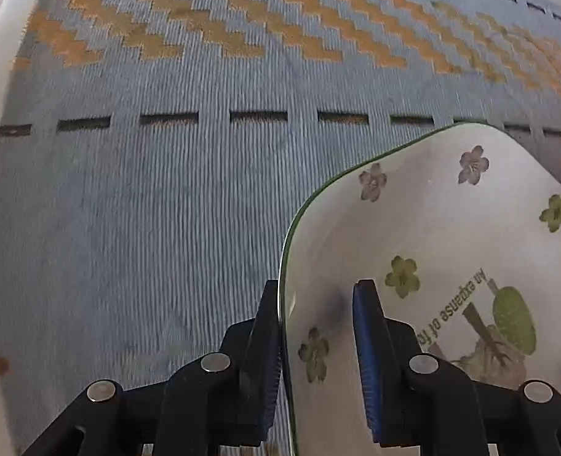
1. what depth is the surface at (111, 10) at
approximately 154 mm
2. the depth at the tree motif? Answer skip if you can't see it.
approximately 153 mm
